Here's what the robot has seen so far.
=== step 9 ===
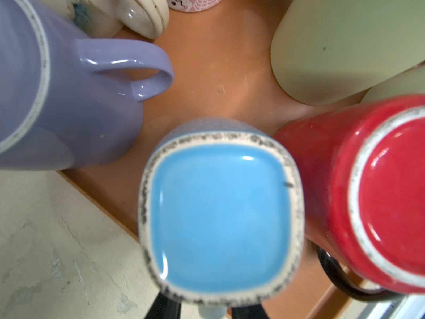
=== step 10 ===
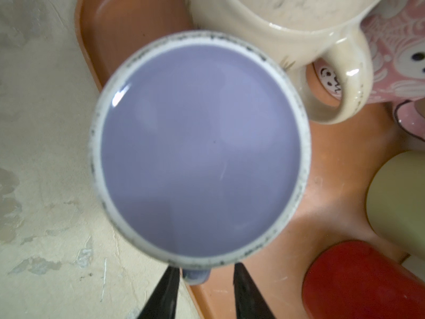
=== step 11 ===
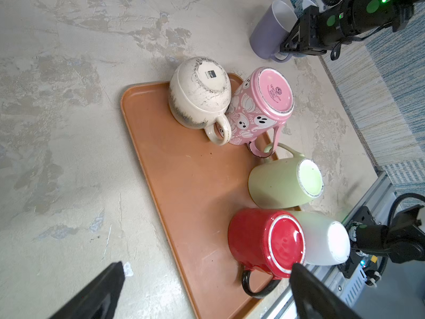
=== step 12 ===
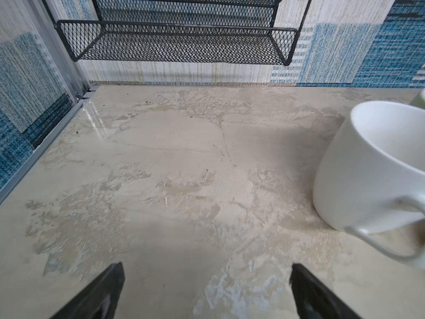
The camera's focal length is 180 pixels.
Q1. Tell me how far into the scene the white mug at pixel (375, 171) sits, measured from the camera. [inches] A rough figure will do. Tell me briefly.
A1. 5 inches or so.

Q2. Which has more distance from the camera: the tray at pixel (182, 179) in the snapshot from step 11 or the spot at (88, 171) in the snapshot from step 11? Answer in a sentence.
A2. The more distant is the tray at pixel (182, 179) in the snapshot from step 11.

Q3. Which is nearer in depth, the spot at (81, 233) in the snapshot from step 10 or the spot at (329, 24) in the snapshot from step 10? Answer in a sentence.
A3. The spot at (329, 24) in the snapshot from step 10 is closer to the camera.

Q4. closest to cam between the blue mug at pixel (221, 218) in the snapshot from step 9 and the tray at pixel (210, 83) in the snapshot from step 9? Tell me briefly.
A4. Closer: the blue mug

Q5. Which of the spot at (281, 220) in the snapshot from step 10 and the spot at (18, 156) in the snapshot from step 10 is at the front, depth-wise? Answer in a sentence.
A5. Pretty sure it's the spot at (281, 220) in the snapshot from step 10.

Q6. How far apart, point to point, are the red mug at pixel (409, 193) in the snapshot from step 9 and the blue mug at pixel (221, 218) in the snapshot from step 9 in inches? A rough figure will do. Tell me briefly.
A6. Close to 3 inches.

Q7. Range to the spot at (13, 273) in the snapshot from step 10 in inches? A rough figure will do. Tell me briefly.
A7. About 6 inches.

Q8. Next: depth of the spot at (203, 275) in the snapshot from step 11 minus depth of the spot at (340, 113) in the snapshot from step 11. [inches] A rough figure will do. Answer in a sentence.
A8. My estimate is -12 inches.

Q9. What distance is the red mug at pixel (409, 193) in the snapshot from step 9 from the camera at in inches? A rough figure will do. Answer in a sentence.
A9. Its depth is about 3 inches.

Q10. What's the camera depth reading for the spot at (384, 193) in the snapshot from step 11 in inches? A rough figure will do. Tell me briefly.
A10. Around 23 inches.

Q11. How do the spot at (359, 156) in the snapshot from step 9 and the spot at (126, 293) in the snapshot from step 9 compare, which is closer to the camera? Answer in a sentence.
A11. The spot at (359, 156) in the snapshot from step 9 is closest.

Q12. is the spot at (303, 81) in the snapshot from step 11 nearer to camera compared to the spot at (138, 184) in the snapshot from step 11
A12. No

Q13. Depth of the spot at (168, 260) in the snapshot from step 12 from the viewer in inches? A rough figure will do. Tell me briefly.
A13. About 6 inches.

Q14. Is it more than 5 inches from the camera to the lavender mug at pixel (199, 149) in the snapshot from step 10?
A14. No

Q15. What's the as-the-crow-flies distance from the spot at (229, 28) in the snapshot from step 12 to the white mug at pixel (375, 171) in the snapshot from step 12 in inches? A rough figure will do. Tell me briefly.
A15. roughly 11 inches

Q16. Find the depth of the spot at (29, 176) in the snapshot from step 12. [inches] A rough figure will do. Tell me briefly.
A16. 9 inches.

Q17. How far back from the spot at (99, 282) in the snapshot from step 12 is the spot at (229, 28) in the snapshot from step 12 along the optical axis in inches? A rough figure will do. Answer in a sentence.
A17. It's 8 inches deeper.

